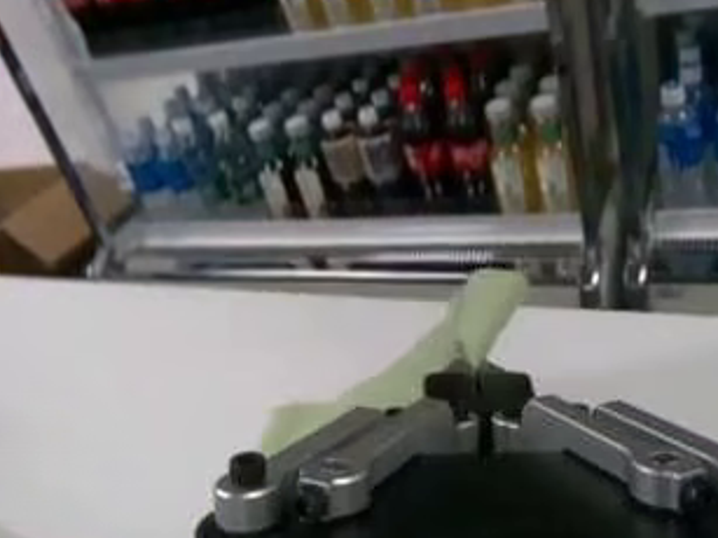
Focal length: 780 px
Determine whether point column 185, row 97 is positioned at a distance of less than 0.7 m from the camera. no
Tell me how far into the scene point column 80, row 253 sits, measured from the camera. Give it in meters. 2.25
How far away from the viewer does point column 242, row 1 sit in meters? 1.22
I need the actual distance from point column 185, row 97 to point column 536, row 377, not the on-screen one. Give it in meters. 1.36
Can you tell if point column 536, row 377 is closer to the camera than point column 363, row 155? yes
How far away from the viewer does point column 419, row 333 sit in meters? 0.38
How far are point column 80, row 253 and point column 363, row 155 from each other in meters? 1.27
